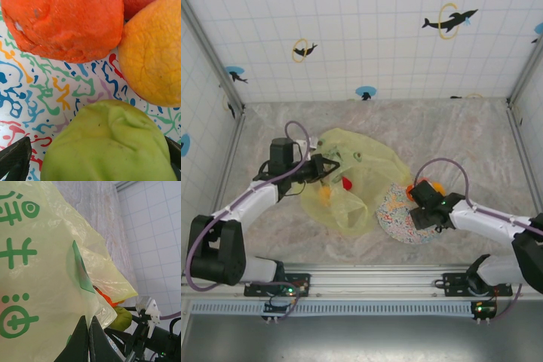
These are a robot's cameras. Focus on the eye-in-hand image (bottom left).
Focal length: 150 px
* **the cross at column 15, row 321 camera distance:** 0.165 m
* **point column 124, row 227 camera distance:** 0.725 m
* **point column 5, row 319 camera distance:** 0.160 m
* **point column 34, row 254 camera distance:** 0.192 m
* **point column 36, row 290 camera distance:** 0.185 m
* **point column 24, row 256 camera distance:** 0.182 m
